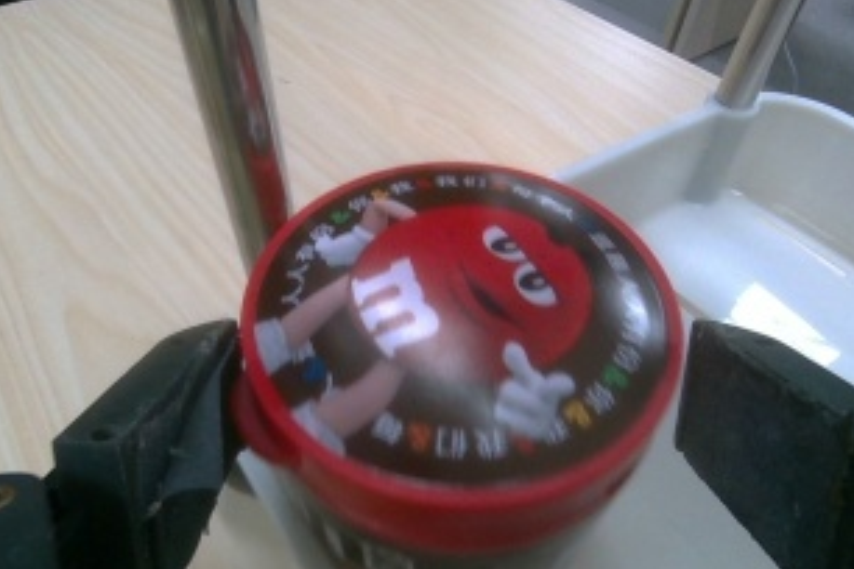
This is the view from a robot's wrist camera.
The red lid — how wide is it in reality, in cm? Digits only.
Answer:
5.8
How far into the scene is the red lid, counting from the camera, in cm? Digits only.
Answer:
8.2
